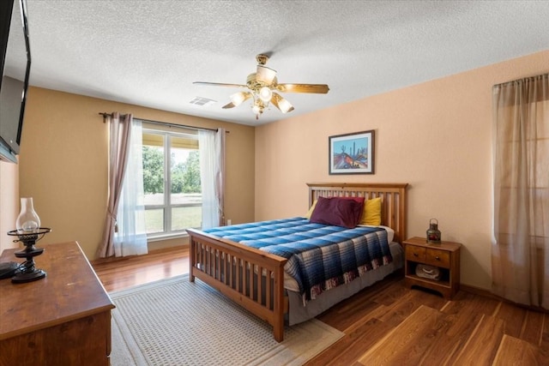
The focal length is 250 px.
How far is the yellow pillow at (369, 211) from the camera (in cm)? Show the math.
Edges: (373, 198), (373, 226)
True size ~ 38.4 cm
Size in pixels = 226 - 198 = 28 px
Distance from the camera = focal length * true size / size in pixels = 250 * 38.4 / 28 = 342.9 cm
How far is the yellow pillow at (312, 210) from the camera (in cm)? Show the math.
Edges: (316, 199), (307, 219)
True size ~ 33.9 cm
Size in pixels = sqrt((316 - 307)**2 + (219 - 199)**2) = 22 px
Distance from the camera = focal length * true size / size in pixels = 250 * 33.9 / 22 = 385.2 cm
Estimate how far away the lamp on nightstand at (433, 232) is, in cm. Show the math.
Edges: (433, 218), (433, 242)
True size ~ 26.8 cm
Size in pixels = 242 - 218 = 24 px
Distance from the camera = focal length * true size / size in pixels = 250 * 26.8 / 24 = 279.2 cm
